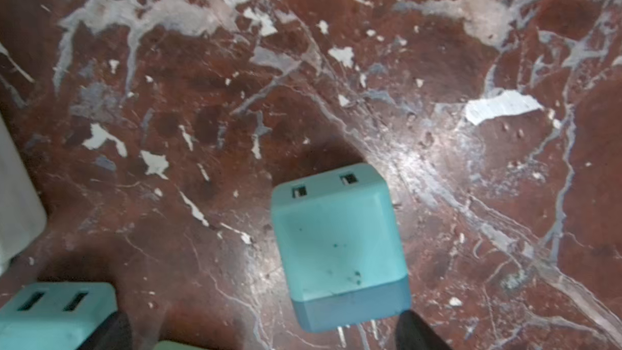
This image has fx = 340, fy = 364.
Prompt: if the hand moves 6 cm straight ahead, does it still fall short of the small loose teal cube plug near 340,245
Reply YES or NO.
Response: NO

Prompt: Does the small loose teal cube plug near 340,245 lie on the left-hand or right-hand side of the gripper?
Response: Right

